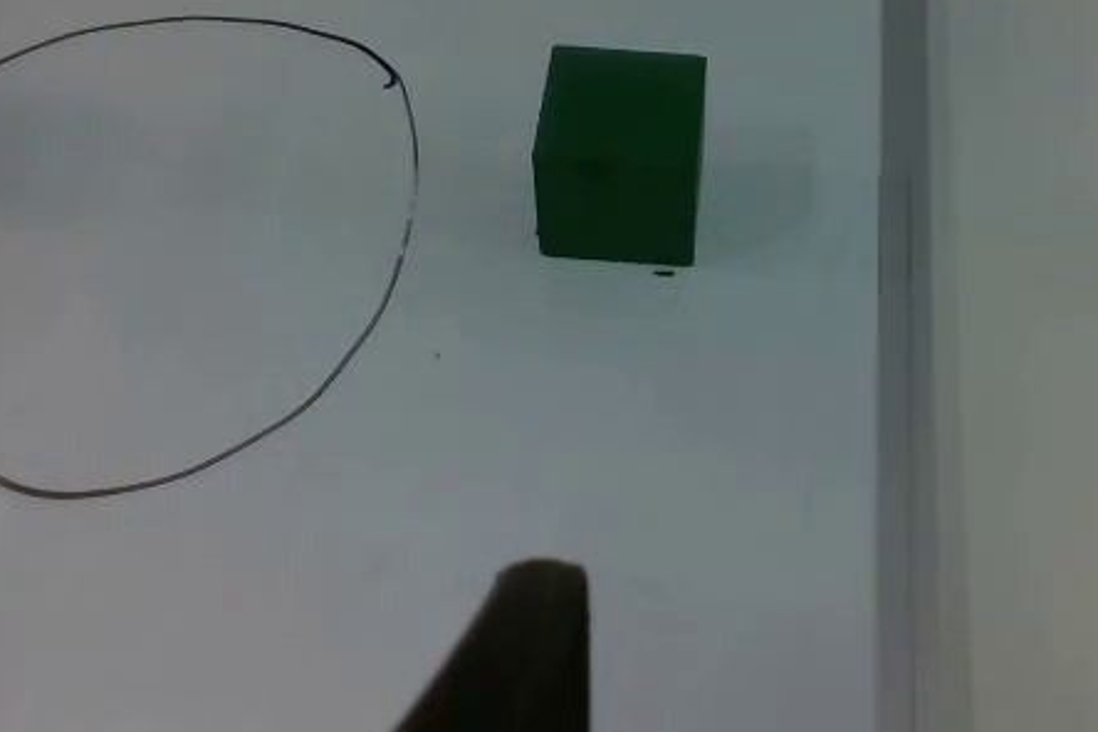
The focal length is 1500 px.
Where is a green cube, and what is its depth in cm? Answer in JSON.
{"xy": [621, 152], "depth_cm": 45.3}
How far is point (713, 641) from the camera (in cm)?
40.1
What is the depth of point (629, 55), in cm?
47.9
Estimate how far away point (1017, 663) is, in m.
0.40
